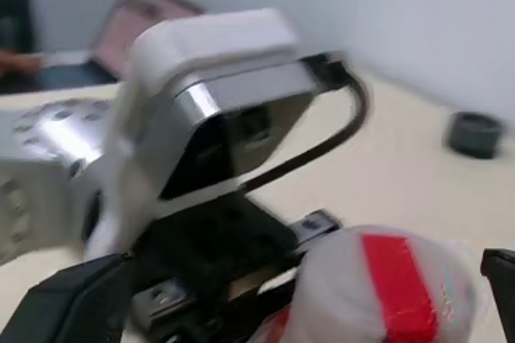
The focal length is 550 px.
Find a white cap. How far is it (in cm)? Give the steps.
Location: (384, 300)
Edge pixels: (296, 293), (466, 341)
Size in pixels = √((466 − 296)² + (341 − 293)²) = 177 px
Physical size ≈ 3.8 cm
Distance = focal length × physical size ÷ size in pixels = 550 × 3.8 ÷ 177 = 11.8 cm
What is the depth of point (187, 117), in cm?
13.2
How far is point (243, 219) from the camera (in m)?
0.184
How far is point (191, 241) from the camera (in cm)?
17.4
